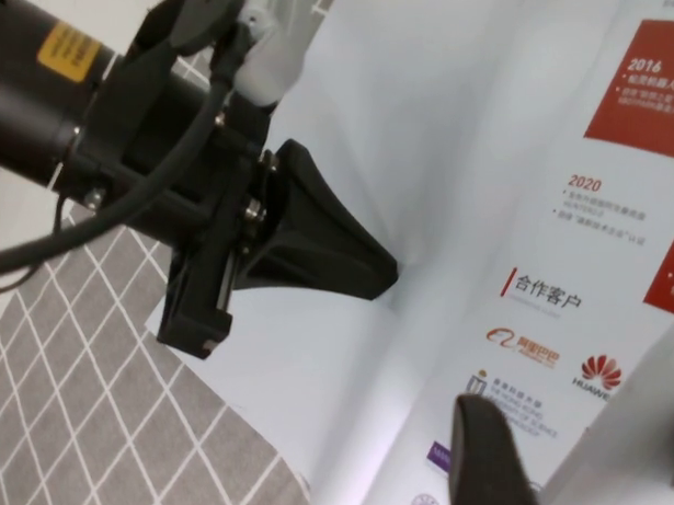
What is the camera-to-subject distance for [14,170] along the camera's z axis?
215mm

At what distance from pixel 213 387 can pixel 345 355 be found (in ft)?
0.291

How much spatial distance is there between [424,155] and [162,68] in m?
0.135

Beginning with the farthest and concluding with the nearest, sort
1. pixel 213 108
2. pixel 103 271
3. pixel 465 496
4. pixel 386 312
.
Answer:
pixel 103 271 → pixel 386 312 → pixel 213 108 → pixel 465 496

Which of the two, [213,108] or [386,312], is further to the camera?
[386,312]

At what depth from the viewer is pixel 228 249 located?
22.0 cm

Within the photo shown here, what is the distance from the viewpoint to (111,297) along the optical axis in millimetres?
436

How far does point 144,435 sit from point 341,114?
206 mm

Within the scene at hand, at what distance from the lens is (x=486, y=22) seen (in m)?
0.313

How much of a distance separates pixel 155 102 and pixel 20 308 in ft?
1.197

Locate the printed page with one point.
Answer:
(556, 266)

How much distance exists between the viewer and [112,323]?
0.424 metres

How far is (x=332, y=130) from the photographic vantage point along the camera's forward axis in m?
0.357

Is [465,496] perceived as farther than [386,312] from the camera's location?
No

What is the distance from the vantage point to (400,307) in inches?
11.06

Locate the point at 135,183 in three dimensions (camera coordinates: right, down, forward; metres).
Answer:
(-0.063, -0.022, 0.209)

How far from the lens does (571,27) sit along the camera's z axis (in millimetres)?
272

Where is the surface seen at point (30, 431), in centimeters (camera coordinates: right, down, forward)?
(-20.4, 11.9, 44.3)
